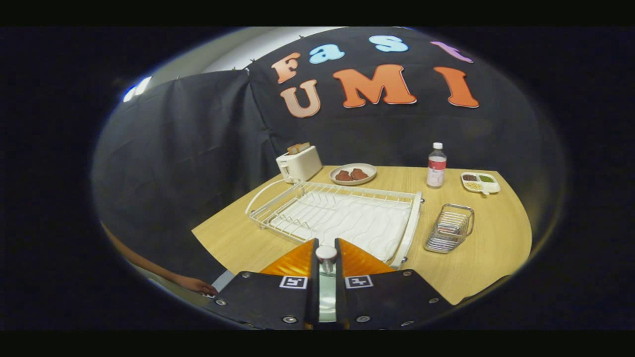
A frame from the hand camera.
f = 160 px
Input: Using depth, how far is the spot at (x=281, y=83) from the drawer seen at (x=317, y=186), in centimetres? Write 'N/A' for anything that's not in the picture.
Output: N/A
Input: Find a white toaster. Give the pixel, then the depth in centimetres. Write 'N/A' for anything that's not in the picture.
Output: (x=299, y=163), 68.3 cm
